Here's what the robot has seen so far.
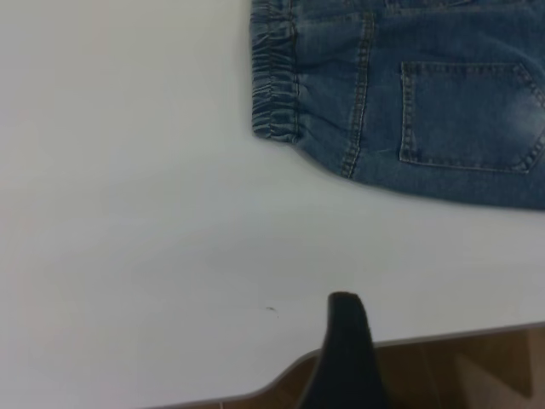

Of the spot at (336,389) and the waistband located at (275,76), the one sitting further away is the waistband located at (275,76).
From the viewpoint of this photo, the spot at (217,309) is 39.1 cm away.
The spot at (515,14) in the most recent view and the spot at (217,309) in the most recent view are 35.5 cm apart.
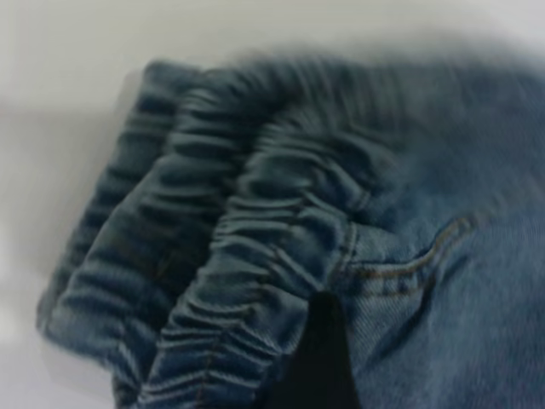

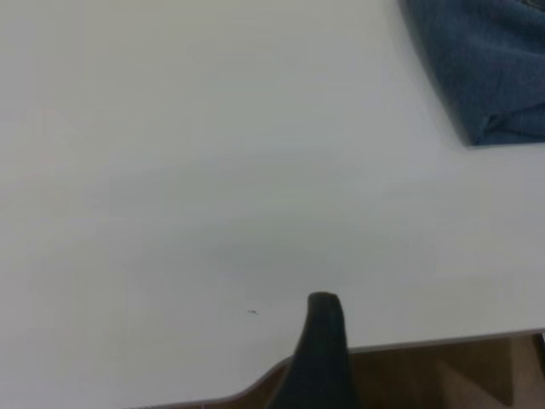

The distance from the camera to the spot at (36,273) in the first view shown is 40.2 cm.
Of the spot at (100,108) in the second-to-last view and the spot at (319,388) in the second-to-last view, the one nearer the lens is the spot at (319,388) in the second-to-last view.
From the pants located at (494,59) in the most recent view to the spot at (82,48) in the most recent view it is 36.5 cm.
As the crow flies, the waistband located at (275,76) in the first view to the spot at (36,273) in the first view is 24.8 cm.
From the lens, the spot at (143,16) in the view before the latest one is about 26.3 cm away.
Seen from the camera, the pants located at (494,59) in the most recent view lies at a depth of 45.3 cm.
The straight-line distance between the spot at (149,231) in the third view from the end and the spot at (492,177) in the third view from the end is 27.8 cm.
